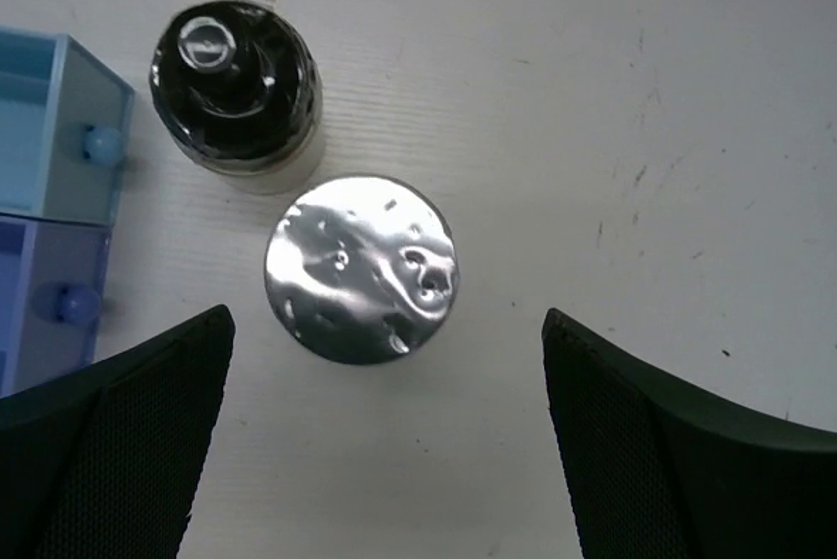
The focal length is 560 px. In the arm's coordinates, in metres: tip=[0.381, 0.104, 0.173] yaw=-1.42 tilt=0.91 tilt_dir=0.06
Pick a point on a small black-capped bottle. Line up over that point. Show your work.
Small black-capped bottle: at (233, 71)
Going straight down, the gripper lands at: (383, 317)
Gap right in the picture ≈ -0.046 m
Gap up in the picture ≈ 0.073 m
Picture right, in the arm's axes = (cos(yaw), sin(yaw)) = (cos(-1.42), sin(-1.42)) = (0.150, -0.989)
Picture up, in the arm's axes = (-sin(yaw), cos(yaw)) = (0.989, 0.150)
Move = gap right · picture right + gap up · picture up = -0.046 · (0.150, -0.989) + 0.073 · (0.989, 0.150) = (0.065, 0.056) m
Target = tip + move = (0.381, 0.104) + (0.065, 0.056) = (0.446, 0.160) m
Length of the move = √(0.065² + 0.056²) = 0.086 m
Lined up already (within 0.02 m)? 0.086 ≥ 0.02, so no
